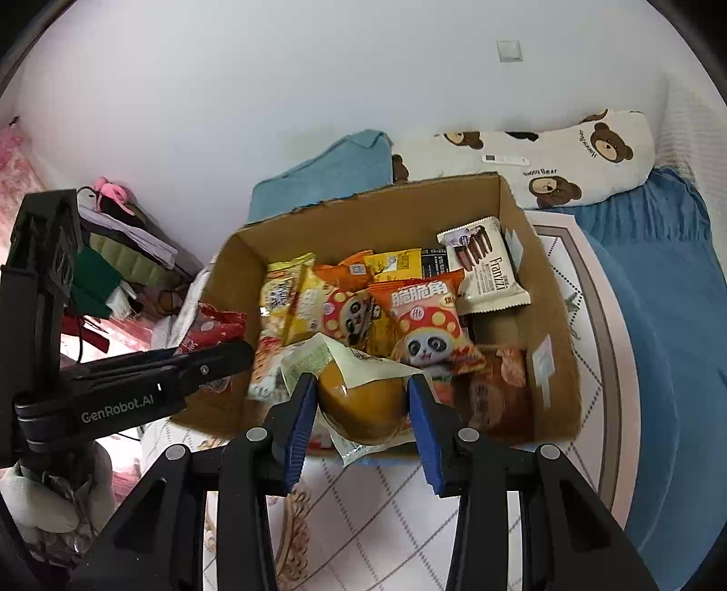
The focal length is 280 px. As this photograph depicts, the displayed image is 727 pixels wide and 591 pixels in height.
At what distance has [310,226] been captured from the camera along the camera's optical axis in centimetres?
31.9

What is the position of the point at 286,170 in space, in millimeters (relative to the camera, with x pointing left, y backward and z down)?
(342, -1130, -627)

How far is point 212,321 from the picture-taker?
0.516 ft

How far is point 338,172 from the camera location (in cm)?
97.7

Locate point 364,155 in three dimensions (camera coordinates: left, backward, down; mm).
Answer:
(-6, -925, -563)

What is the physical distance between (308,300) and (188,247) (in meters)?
1.940

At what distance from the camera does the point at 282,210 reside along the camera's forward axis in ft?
3.583

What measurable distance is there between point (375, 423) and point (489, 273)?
193 millimetres

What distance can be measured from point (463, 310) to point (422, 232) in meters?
0.117

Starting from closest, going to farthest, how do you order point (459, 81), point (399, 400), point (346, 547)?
point (399, 400)
point (346, 547)
point (459, 81)

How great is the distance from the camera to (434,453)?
0.236 ft

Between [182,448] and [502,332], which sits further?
[502,332]

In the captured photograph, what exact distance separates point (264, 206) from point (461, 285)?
113.0 centimetres

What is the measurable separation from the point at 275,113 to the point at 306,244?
90.0cm

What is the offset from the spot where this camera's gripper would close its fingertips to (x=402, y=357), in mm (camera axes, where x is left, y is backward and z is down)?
(-30, -90, 2)

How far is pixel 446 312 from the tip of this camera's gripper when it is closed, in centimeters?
10.8

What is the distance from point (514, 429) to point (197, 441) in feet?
1.360

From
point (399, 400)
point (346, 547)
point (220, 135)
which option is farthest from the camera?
point (220, 135)

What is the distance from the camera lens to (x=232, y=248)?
335 mm

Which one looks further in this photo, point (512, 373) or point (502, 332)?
point (502, 332)

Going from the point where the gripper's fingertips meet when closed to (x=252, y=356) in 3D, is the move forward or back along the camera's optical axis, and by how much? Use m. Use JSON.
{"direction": "forward", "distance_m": 0.027}

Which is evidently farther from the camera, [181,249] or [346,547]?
[181,249]

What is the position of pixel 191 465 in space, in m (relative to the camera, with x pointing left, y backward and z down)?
(0.050, -0.061, 0.046)

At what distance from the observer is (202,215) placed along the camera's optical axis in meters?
1.417

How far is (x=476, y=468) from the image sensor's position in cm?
6.0

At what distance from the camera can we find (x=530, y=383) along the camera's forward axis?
0.211 metres

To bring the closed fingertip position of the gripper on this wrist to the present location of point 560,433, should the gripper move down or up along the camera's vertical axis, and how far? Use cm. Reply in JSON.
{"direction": "down", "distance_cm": 4.6}
